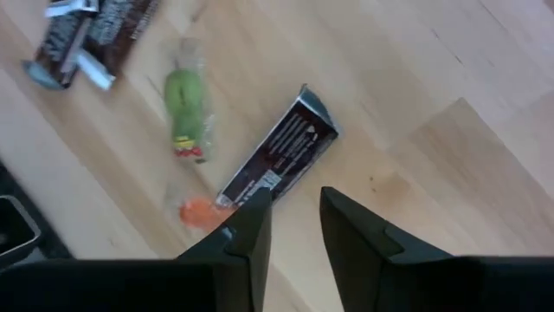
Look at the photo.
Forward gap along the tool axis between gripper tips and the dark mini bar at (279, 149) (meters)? I'd say 0.04 meters.
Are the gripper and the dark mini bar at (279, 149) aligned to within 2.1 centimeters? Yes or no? Yes
